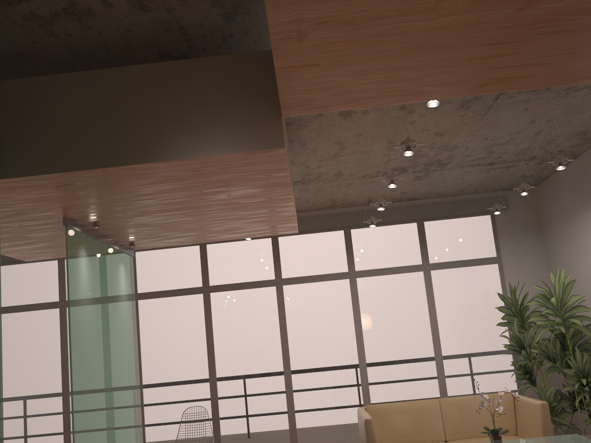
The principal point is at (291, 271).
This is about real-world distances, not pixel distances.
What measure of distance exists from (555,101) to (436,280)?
310 centimetres

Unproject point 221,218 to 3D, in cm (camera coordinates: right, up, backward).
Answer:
(-56, 41, -405)

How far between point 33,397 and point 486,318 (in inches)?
247

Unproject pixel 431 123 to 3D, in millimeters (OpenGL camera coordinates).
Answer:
(1240, 1312, -4520)

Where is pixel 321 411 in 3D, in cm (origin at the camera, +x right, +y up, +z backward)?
(39, -188, -680)

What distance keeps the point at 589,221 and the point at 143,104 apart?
17.0 feet

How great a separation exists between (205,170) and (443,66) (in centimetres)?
138

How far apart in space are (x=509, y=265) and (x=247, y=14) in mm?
5421

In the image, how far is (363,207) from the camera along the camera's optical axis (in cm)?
716

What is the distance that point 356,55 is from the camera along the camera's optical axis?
2205 mm

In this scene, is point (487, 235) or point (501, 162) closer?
point (501, 162)

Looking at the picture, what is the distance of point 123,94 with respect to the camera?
9.19 feet

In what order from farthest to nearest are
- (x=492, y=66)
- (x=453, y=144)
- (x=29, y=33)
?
(x=453, y=144) > (x=29, y=33) > (x=492, y=66)

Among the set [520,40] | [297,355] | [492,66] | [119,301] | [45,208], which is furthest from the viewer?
[297,355]

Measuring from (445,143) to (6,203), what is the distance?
12.8 ft

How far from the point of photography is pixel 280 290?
704 centimetres

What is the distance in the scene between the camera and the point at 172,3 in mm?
2654

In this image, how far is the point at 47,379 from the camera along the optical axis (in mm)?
7028

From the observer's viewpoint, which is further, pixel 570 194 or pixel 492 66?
pixel 570 194

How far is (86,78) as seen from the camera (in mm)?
2823

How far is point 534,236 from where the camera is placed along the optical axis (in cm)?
700

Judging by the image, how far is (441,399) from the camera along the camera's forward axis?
5.60 m

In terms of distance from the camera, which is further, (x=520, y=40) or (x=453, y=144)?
(x=453, y=144)
